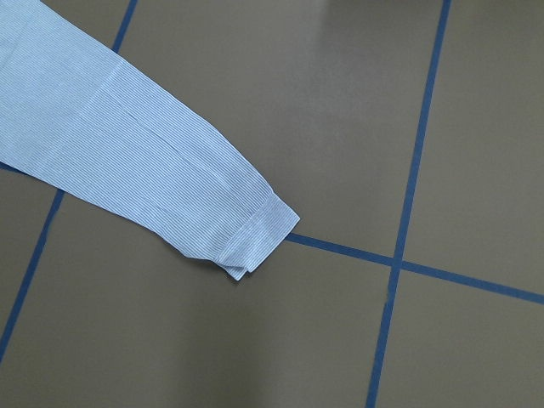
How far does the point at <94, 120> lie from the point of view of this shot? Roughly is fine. 48 cm.
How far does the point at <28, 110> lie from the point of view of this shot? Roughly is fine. 48 cm.
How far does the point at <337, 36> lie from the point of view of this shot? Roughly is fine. 50 cm.
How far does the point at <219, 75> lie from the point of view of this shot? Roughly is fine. 49 cm.
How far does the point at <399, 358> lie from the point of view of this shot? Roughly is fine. 42 cm.
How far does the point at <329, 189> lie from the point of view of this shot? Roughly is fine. 46 cm.
